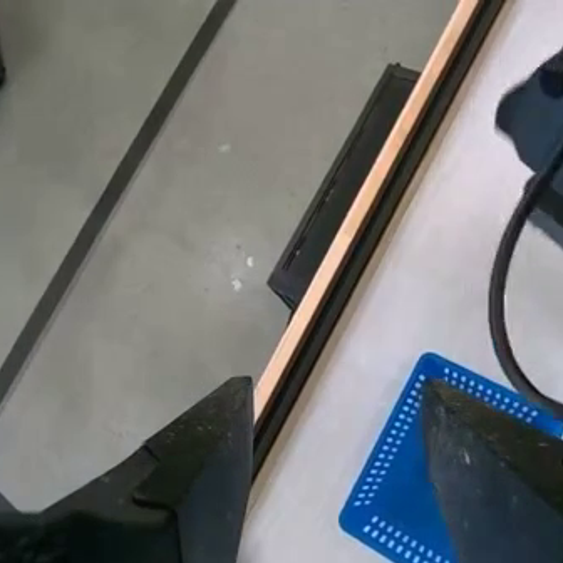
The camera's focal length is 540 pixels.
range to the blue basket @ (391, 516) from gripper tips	15.0 inches.
